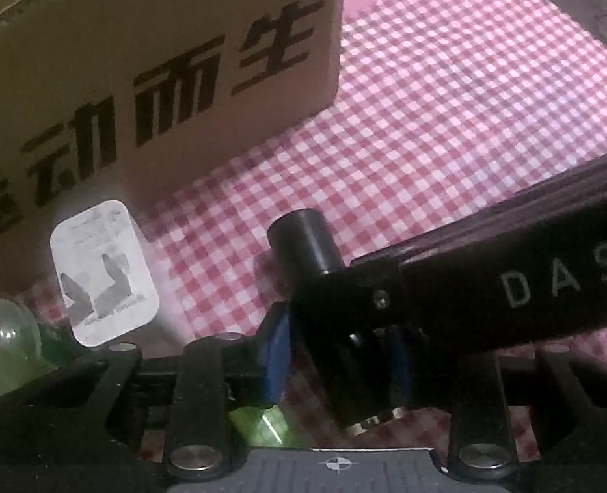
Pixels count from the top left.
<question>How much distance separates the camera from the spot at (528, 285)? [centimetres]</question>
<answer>7.1 cm</answer>
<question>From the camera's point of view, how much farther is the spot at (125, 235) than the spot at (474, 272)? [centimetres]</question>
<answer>5.7 cm</answer>
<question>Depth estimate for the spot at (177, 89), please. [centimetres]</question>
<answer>14.2 cm</answer>
